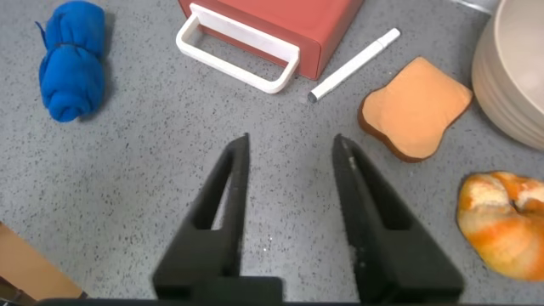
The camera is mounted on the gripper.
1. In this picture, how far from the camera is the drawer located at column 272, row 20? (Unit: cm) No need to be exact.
That's 29 cm.
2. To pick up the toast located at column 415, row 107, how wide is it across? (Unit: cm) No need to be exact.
Roughly 8 cm.
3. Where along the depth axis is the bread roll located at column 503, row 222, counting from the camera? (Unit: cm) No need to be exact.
26 cm.
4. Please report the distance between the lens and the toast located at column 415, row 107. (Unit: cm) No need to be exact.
31 cm, roughly.
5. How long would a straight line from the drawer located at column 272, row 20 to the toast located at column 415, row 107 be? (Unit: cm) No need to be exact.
18 cm
